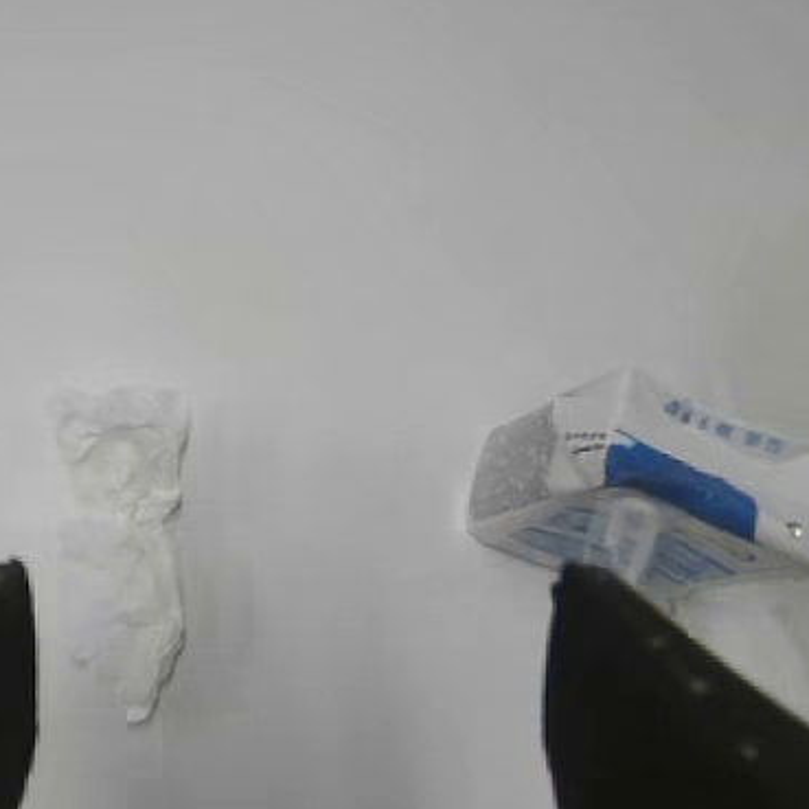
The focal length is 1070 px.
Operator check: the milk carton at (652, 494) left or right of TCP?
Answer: right
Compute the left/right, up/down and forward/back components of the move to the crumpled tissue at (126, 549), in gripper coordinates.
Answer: left 5.0 centimetres, down 10.2 centimetres, forward 19.6 centimetres
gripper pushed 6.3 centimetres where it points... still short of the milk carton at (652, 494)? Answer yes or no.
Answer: yes
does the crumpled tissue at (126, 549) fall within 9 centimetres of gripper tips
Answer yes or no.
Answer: no
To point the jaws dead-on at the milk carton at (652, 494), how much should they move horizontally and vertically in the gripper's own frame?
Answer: right 9.3 centimetres, down 5.5 centimetres
